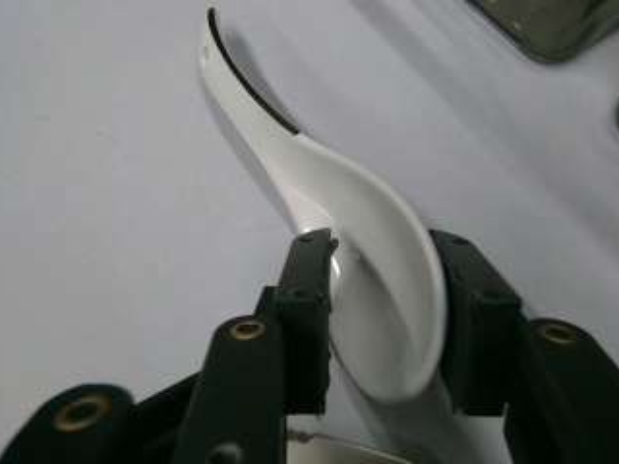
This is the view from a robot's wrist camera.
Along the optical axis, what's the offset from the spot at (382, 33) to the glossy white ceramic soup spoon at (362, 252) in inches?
-2.0 inches
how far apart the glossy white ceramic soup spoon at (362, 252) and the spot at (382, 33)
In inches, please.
3.5 inches
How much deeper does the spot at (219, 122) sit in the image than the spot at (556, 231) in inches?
1.2 inches
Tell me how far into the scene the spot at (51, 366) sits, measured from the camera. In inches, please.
4.7 inches
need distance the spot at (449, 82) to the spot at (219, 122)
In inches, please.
3.0 inches
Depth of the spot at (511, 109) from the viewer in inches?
4.9 inches
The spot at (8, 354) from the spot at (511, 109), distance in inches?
6.4 inches
